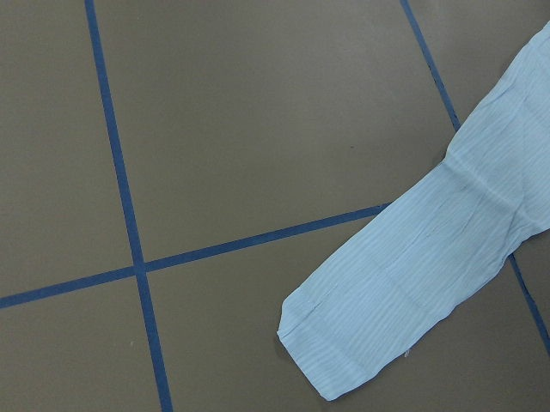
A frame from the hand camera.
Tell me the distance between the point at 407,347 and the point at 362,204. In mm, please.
158 millimetres.
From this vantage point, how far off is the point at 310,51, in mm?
502 millimetres.
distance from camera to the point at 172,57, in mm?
473 millimetres.
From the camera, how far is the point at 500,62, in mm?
539 millimetres.
